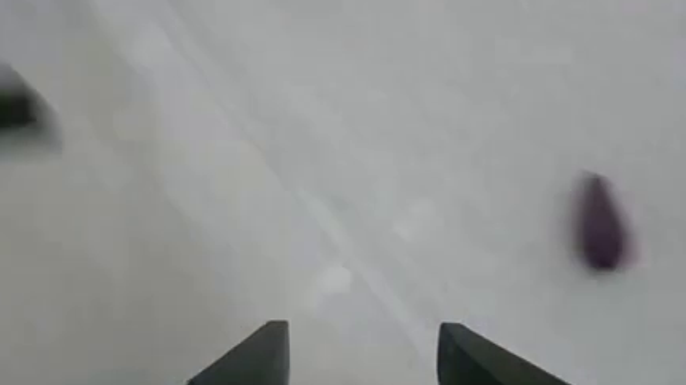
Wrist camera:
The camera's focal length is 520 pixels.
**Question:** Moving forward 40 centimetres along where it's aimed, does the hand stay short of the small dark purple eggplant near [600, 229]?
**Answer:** no

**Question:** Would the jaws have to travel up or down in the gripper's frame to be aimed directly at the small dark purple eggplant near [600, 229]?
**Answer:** down

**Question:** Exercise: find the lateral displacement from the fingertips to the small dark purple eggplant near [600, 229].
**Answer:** right: 0.162 metres

